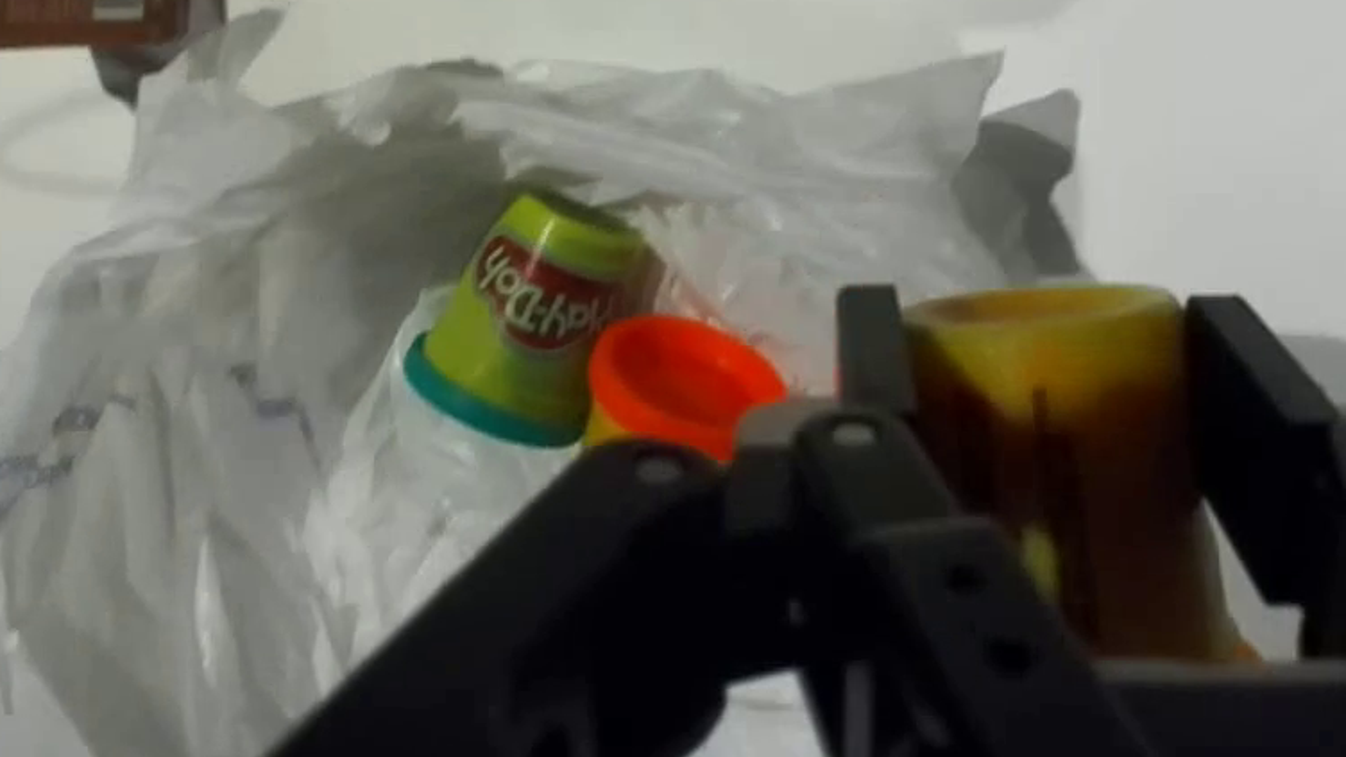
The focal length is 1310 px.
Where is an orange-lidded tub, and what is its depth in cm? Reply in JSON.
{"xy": [688, 380], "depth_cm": 32.9}
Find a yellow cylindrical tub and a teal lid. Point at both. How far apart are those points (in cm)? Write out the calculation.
Yellow cylindrical tub: at (1073, 476), depth ≈ 14.7 cm
Teal lid: at (482, 407), depth ≈ 32.3 cm
Offset in the image plane ≈ 11.2 cm
Depth offset = 32.3 - 14.7 = 17.6 cm
Total distance = √(offset in the image plane² + depth offset²) = √(11.2² + 17.6²) = 20.9 cm
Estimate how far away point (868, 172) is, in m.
0.255
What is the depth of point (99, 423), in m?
0.328
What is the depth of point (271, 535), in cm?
38.3
